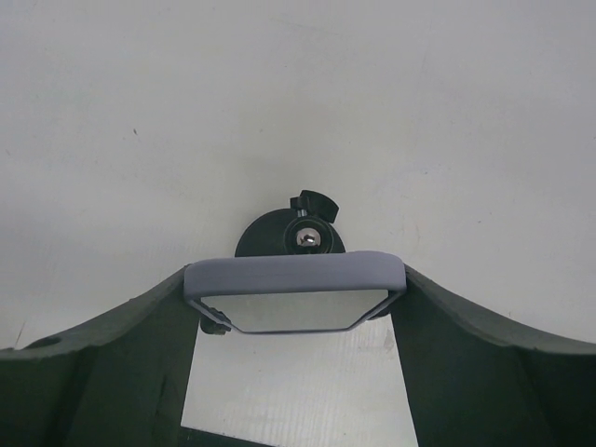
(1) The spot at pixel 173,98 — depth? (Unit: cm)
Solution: 39.5
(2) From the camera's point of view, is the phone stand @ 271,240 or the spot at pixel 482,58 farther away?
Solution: spot at pixel 482,58
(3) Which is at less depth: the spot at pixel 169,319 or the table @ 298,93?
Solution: spot at pixel 169,319
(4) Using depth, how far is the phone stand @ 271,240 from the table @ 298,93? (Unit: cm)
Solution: 17.1
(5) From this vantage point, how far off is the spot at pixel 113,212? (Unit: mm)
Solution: 368
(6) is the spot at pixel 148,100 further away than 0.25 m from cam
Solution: yes
